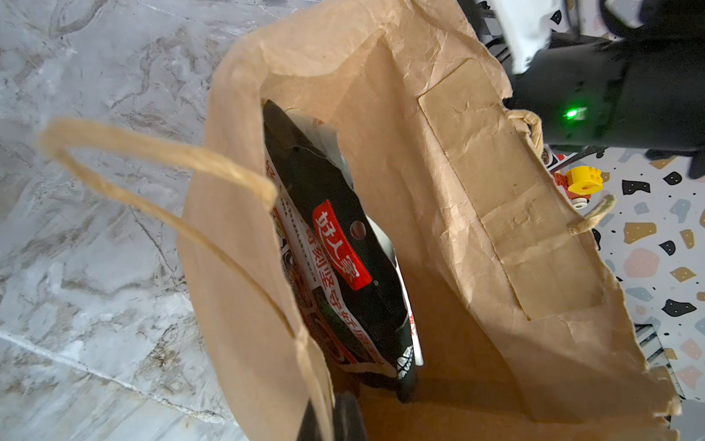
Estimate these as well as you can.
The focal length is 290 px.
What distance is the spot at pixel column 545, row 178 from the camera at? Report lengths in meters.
Roughly 0.192 meters.
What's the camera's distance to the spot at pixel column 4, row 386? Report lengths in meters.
Roughly 0.230 meters.
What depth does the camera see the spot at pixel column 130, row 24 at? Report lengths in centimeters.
Roughly 38.6 centimeters.
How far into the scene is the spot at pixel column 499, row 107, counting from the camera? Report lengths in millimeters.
Roughly 188 millimeters.
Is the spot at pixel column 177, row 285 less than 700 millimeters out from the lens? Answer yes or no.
Yes.
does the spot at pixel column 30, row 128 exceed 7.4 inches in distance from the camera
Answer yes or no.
Yes.
